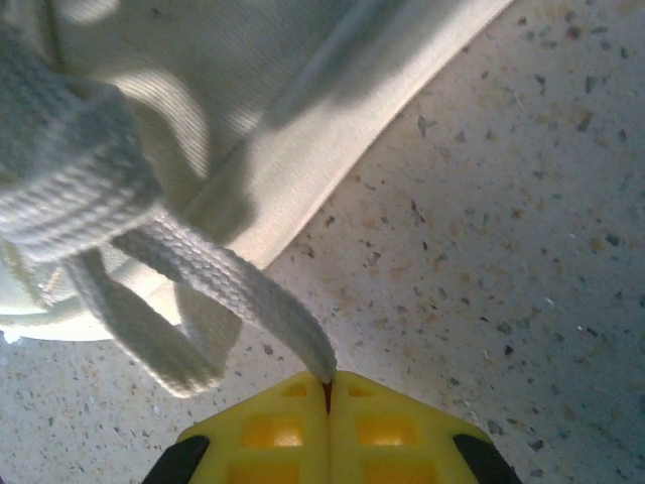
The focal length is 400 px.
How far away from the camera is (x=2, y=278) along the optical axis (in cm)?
11.2

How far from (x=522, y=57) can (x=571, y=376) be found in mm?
78

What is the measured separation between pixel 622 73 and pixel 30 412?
27.0 cm

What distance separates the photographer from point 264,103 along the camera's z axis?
78 millimetres

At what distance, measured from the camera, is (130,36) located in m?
0.065

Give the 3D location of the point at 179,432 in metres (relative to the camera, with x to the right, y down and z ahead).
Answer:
(-0.056, 0.072, 0.152)

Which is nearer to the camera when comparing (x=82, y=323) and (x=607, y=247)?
(x=607, y=247)

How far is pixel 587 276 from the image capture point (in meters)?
0.091

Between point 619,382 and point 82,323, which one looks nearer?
point 619,382

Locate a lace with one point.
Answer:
[234, 285]

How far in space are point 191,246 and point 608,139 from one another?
93 millimetres

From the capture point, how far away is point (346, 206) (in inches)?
4.61

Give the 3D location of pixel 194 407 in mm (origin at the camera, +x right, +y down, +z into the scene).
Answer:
(-49, 61, 148)

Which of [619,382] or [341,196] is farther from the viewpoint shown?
[341,196]

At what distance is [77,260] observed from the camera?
7.7 centimetres

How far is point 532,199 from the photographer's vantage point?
3.77 inches

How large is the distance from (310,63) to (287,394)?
0.213 ft

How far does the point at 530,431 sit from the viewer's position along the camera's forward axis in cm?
9.8
